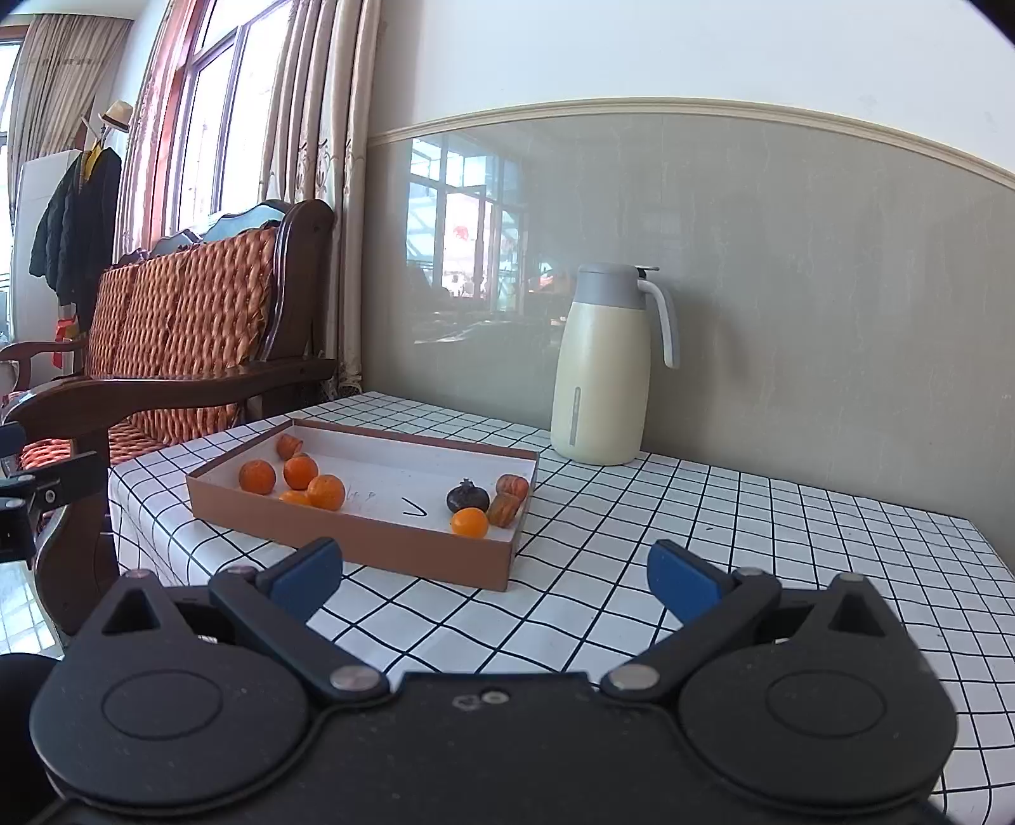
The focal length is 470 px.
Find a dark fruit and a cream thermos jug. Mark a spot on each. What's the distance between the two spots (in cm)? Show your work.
Dark fruit: at (466, 496), depth: about 47.0 cm
Cream thermos jug: at (599, 374), depth: about 61.0 cm
Difference across the image: about 21.8 cm
Depth difference = 61.0 - 47.0 = 14.0 cm
Total distance = sqrt(difference across the image^2 + depth difference^2) = sqrt(21.8^2 + 14.0^2) = 25.9 cm
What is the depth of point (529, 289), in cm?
78.4
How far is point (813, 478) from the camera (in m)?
0.61
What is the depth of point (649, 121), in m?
0.61
